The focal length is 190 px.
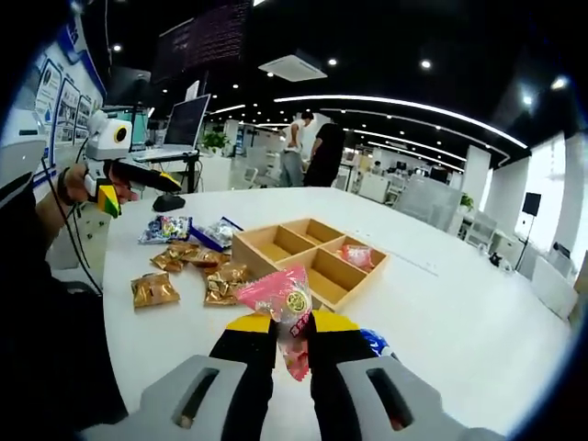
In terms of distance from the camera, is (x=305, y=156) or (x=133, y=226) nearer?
(x=133, y=226)

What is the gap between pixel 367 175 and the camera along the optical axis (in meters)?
4.941

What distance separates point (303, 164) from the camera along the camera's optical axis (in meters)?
3.207

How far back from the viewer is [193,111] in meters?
0.647

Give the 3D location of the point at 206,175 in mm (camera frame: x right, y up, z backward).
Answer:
(-934, 520, -1907)

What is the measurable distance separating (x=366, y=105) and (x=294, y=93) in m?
1.928

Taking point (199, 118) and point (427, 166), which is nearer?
point (199, 118)

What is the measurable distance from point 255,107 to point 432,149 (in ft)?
18.259

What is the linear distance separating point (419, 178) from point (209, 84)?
212.36 inches

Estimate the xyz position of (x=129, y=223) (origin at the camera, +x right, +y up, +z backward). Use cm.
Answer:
(-39.3, 0.1, -34.3)

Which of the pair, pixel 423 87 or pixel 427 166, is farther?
pixel 427 166

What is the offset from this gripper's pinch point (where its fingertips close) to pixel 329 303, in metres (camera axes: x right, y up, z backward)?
(0.029, -0.033, -0.071)

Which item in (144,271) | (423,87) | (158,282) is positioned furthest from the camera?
(423,87)

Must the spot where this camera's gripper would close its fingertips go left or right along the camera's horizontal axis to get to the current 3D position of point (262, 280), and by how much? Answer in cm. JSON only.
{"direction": "left", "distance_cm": 2.9}

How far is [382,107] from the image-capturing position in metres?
3.955

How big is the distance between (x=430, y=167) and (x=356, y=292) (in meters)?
6.453

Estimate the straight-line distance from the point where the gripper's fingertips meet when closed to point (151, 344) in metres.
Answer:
0.177

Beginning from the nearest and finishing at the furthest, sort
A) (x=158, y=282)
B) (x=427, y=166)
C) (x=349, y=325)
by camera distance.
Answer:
(x=349, y=325), (x=158, y=282), (x=427, y=166)

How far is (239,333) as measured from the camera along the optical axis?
7.7 centimetres

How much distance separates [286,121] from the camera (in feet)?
16.287

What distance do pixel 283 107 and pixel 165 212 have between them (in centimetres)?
544.2

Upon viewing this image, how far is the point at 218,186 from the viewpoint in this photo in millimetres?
2065

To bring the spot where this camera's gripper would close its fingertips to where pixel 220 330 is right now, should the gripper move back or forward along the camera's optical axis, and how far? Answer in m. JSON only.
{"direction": "forward", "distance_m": 0.057}

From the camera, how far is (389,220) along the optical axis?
0.766 meters

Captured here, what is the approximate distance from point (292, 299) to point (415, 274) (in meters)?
0.393

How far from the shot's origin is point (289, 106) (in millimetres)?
4780

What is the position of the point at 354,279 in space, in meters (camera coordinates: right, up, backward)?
(0.095, -0.086, -0.280)
